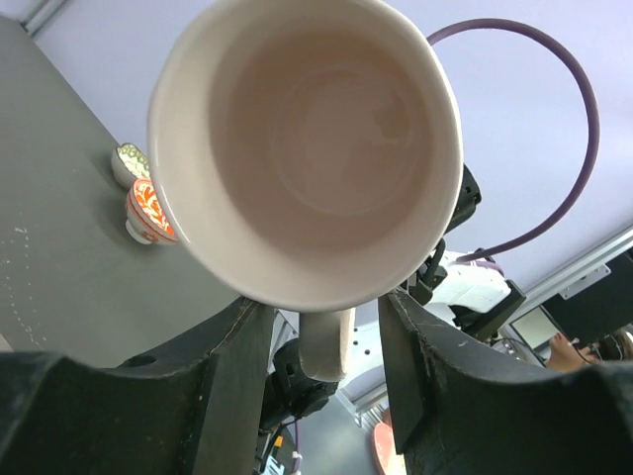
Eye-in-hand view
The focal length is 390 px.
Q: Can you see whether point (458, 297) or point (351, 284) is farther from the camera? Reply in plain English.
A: That would be point (458, 297).
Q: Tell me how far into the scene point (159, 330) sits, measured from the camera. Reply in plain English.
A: Somewhere near 50.2 cm.
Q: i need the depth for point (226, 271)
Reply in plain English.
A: Its depth is about 10.6 cm.
